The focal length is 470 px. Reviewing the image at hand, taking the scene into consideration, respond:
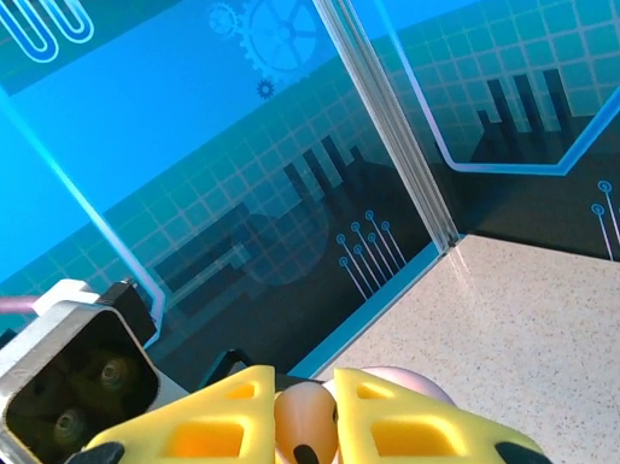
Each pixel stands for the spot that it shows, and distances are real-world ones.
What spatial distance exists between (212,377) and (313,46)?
694mm

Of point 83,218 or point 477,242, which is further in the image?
point 477,242

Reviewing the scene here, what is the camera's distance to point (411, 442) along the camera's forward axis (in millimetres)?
74

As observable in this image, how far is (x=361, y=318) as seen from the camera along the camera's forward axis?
87.2cm

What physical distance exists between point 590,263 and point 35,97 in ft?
2.651

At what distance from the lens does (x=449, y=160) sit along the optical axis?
830mm

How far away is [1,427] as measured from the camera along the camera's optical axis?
116 millimetres

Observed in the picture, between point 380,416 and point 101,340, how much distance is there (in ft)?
0.328

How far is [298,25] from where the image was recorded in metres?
0.762

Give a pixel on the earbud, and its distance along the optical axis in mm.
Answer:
(305,427), 84 mm

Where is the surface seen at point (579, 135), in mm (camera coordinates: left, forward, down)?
(-343, 601, -123)

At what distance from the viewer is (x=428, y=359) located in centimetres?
69.7

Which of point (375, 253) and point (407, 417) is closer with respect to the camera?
point (407, 417)

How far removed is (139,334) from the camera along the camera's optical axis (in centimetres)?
16.5

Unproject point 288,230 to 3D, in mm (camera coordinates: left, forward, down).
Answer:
(37, 812, -3)

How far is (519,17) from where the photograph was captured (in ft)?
1.845

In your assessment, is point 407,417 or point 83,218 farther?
point 83,218

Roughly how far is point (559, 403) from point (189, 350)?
0.522 meters
